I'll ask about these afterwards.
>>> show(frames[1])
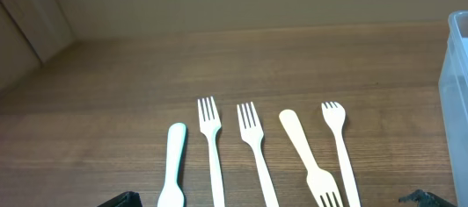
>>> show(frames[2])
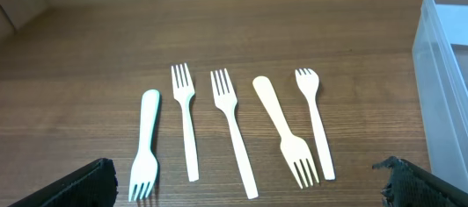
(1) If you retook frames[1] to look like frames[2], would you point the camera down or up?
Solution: Down
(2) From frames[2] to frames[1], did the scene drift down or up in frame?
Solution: Down
